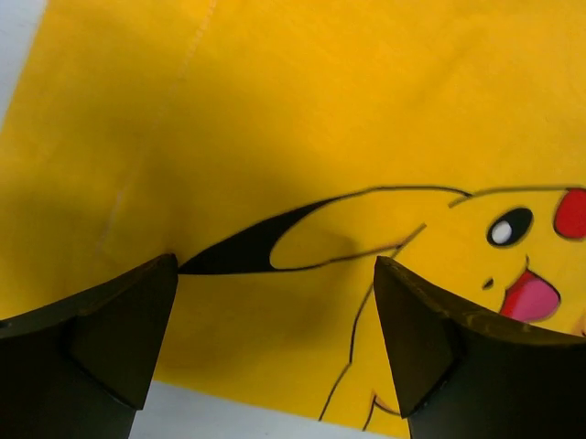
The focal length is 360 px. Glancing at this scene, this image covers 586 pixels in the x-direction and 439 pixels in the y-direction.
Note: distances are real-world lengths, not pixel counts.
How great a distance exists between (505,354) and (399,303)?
55 millimetres

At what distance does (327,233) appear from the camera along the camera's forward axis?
160mm

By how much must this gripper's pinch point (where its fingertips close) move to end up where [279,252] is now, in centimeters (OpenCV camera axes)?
(0.3, -0.4, 0.8)

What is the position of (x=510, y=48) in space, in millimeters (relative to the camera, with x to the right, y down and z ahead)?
(94, -73, 149)

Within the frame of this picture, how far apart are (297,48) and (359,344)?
14.4cm

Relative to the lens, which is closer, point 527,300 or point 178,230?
point 178,230

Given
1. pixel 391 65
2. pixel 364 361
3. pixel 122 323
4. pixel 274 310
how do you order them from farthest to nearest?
pixel 364 361 → pixel 274 310 → pixel 391 65 → pixel 122 323

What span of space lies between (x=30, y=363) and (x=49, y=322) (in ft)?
0.042

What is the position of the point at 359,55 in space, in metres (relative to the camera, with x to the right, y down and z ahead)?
(0.028, -0.063, 0.135)

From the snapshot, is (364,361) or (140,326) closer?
(140,326)

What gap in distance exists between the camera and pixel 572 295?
0.218 metres

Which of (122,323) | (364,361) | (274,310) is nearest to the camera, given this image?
(122,323)

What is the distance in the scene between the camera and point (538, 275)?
0.204m

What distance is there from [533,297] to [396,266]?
138 millimetres

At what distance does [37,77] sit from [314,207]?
0.107 meters

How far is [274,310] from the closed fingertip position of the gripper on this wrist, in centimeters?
3.0

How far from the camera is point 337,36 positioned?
13.1 cm

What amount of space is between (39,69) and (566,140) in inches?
8.79

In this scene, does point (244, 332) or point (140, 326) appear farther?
point (244, 332)

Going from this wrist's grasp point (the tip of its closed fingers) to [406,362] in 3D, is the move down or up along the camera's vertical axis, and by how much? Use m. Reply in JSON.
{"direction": "down", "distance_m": 0.025}

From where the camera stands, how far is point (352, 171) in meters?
0.152

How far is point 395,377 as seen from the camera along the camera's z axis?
0.119 meters

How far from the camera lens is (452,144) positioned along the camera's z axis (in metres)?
0.159

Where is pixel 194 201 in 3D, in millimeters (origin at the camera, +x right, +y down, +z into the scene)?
(-36, -8, 140)

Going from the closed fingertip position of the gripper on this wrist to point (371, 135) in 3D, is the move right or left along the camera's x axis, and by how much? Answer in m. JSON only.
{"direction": "right", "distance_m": 0.040}

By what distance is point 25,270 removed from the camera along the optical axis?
0.134 meters

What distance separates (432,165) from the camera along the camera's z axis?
0.525ft
